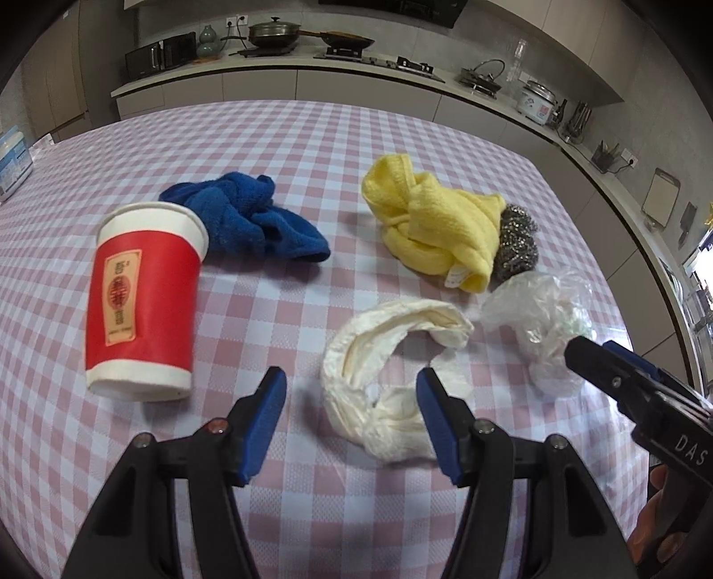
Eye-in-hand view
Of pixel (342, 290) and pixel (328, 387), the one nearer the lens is pixel (328, 387).
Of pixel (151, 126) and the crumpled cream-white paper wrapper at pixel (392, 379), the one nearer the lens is the crumpled cream-white paper wrapper at pixel (392, 379).
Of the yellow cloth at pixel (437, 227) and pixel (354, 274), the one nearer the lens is the yellow cloth at pixel (437, 227).
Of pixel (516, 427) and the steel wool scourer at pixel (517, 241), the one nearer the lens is pixel (516, 427).
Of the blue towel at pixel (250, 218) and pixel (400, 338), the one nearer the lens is pixel (400, 338).
